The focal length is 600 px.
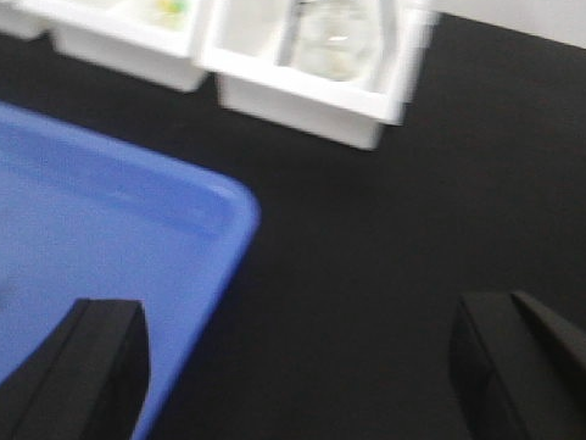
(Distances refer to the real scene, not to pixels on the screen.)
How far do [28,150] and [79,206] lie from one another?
0.195 feet

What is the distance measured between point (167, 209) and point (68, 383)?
333 millimetres

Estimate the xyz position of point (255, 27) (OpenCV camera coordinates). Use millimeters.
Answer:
(-34, -172, 527)

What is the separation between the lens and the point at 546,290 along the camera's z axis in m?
0.407

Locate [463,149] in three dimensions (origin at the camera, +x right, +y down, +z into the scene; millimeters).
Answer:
(142, -59, 498)

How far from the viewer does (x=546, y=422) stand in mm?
87

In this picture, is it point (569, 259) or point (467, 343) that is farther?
point (569, 259)

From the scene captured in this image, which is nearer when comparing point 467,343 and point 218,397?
point 467,343

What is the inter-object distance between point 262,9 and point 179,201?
227mm

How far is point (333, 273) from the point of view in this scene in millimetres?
401

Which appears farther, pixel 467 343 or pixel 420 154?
pixel 420 154

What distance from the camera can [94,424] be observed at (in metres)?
0.085

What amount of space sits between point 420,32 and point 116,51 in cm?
25.4

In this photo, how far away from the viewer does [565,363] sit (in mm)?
94

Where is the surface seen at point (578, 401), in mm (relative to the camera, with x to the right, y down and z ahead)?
(42, 27, 90)

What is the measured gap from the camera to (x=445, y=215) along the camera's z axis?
445 mm

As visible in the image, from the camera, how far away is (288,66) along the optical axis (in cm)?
51.6

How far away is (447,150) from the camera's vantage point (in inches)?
19.49

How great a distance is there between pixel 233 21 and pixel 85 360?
41.6cm

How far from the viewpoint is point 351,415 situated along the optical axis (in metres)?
0.339

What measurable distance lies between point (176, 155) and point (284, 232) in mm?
110

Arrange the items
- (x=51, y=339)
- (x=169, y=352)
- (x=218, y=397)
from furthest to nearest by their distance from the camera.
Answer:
(x=218, y=397) → (x=169, y=352) → (x=51, y=339)

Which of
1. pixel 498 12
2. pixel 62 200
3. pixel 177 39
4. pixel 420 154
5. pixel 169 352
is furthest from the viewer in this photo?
pixel 498 12
